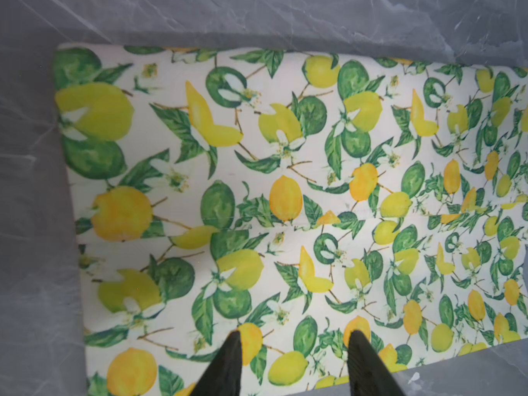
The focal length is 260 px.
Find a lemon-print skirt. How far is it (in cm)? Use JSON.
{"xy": [302, 200], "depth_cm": 15.4}
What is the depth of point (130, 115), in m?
0.113
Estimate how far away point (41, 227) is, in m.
0.128
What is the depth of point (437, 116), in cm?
17.8
